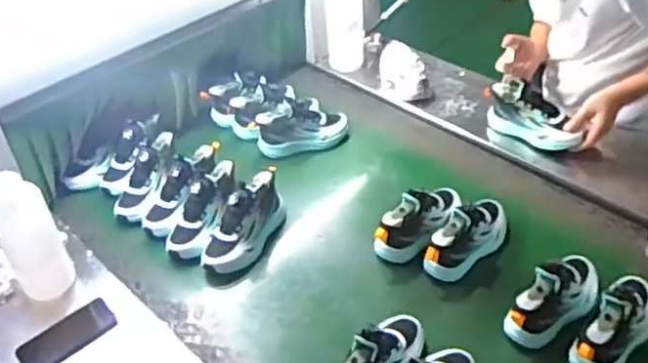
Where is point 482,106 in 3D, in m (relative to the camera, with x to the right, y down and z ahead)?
(0.376, -0.179, 1.534)

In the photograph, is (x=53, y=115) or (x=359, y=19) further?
(x=359, y=19)

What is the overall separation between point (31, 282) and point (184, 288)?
0.27 metres

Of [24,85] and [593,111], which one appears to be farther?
[593,111]

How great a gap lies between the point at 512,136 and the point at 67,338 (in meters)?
1.01

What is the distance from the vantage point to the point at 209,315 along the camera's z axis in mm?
1167

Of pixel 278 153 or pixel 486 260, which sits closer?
pixel 486 260

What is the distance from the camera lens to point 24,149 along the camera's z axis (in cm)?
127.4

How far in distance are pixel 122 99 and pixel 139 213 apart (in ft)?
0.88

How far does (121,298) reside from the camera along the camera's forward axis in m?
1.18

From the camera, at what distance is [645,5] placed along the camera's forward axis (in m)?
1.31

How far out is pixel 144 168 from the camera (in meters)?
1.37

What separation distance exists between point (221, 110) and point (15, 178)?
1.876 ft

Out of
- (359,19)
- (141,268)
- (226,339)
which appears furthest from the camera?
(359,19)

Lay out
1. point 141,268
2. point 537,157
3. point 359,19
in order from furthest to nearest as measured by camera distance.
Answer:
point 359,19 → point 537,157 → point 141,268

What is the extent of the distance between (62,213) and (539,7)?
1303mm

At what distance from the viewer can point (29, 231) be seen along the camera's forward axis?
1108mm

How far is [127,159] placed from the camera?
56.55 inches

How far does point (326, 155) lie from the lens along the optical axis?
151.1 centimetres

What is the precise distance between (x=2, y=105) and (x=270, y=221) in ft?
1.80

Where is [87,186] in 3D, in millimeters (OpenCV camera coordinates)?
(-519, 11, 1406)

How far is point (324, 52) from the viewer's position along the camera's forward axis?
1.71 meters

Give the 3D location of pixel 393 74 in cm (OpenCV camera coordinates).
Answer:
(17.8, -27.6, 165.1)
